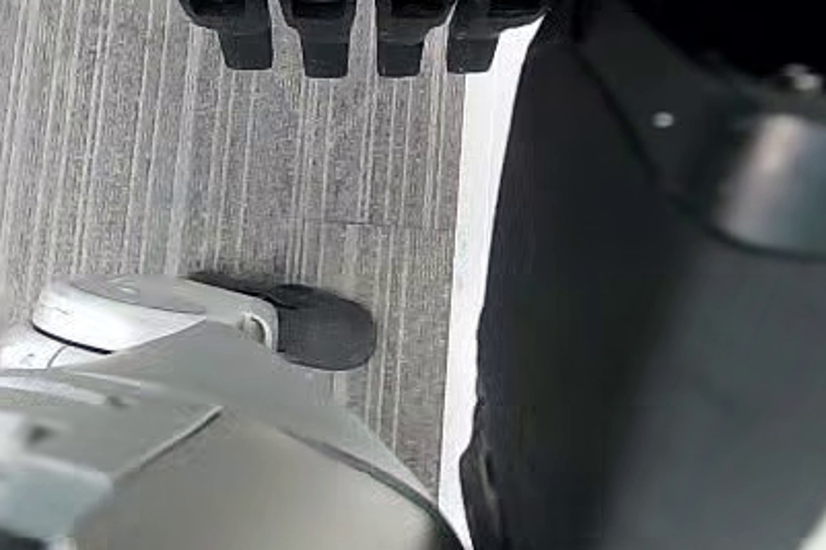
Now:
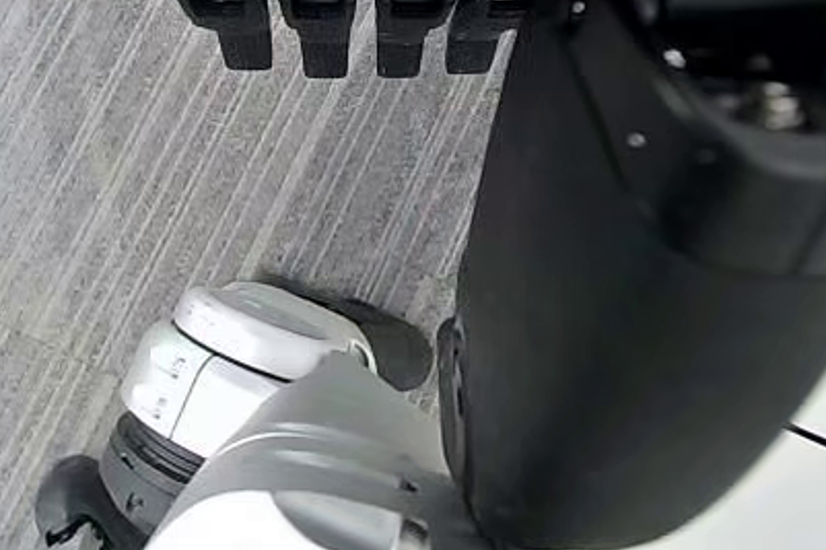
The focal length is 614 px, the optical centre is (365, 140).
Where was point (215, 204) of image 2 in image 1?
[112, 237]
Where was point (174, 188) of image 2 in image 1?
[63, 237]
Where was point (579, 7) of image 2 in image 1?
on the gripper
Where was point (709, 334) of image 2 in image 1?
on the gripper
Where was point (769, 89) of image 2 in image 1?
on the gripper
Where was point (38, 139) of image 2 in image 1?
out of view
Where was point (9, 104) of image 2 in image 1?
out of view
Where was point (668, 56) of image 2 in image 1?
on the gripper
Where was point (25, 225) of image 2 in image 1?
out of view
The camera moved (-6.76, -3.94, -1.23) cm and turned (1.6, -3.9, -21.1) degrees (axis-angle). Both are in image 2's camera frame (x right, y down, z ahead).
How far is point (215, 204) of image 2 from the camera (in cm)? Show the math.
Match in image 1: (112, 237)
Lens distortion: small
With the camera's turn undone = (112, 237) rotated by (-1.6, 3.9, 21.1) degrees = (138, 163)
Parallax in x = 138 - 215 = -77 px
Pixels from centre = 138 - 365 = -227 px
Depth = (focal length × move right - pixels from centre × move ahead) / parallax = (614 × (-6.76) - (-227) × (-1.23)) / (-77) = (-4150.64 - 279.21) / (-77) = -4429.85 / (-77) = 57.5 cm
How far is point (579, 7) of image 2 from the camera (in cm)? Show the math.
Match in image 1: it moves with the camera, so can't triangulate
Depth by eye ≈ 5.3 cm
